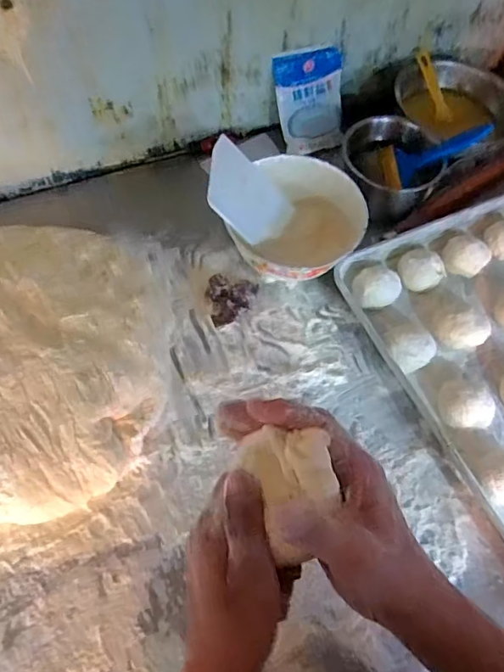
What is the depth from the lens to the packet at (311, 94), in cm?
85.8
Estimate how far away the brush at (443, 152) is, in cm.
79.8
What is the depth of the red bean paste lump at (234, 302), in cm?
74.5
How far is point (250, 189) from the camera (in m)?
0.736
